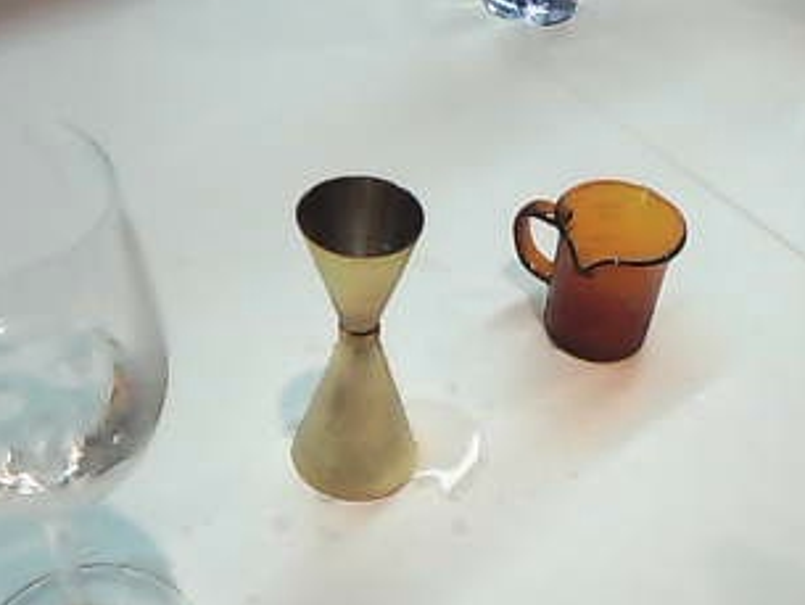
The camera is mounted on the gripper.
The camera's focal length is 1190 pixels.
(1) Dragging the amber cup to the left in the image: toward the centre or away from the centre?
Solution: toward the centre
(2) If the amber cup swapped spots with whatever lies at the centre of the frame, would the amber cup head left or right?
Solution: left
